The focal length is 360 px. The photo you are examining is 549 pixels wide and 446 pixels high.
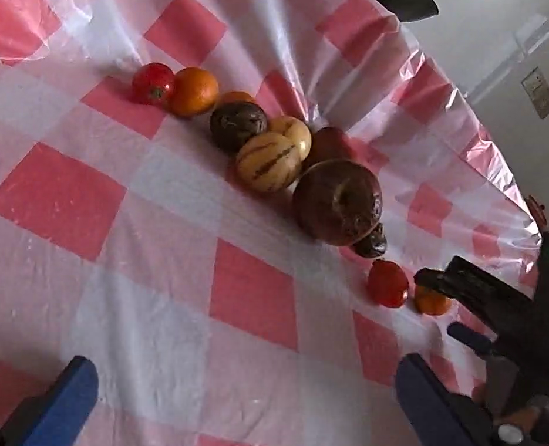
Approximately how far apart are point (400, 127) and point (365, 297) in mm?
189

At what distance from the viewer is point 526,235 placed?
45.3cm

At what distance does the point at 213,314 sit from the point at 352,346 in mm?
106

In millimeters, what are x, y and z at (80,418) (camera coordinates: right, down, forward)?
(-56, 56, 83)

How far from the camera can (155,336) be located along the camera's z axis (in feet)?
0.444

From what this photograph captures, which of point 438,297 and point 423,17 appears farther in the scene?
point 423,17

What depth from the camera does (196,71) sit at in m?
0.251

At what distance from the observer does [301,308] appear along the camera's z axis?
0.698 feet

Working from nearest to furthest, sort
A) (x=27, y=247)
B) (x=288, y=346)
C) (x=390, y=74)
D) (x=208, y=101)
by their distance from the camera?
(x=27, y=247), (x=288, y=346), (x=208, y=101), (x=390, y=74)

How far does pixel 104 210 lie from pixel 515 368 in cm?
28.2

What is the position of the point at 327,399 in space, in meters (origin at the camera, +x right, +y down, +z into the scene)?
(0.030, 0.093, 0.175)

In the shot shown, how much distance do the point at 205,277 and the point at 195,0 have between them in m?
0.238

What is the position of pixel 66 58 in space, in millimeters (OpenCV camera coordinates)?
(-148, -125, 214)

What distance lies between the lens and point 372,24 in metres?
0.283

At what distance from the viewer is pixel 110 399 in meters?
0.105

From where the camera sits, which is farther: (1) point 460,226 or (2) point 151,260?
(1) point 460,226

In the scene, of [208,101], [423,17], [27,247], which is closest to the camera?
[27,247]

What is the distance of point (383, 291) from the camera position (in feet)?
0.903

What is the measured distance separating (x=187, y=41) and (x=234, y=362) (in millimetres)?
260

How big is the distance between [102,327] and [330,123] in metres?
0.298

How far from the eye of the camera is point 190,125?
0.268 meters

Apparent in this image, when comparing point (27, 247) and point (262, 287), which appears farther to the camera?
point (262, 287)

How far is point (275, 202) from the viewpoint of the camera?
0.276m
